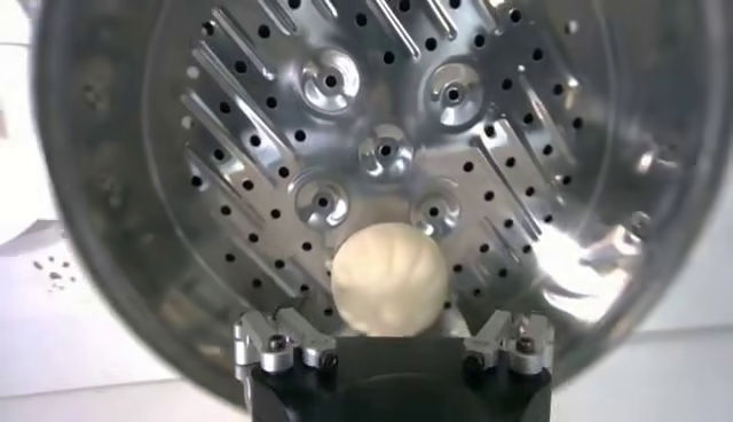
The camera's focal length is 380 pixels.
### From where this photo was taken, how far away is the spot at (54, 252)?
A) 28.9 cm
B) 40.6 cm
B

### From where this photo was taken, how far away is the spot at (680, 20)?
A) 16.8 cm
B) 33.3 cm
A

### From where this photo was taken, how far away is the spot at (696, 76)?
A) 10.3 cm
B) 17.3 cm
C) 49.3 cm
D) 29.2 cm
B

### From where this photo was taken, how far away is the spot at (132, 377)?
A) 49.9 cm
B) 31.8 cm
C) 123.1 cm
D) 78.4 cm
A

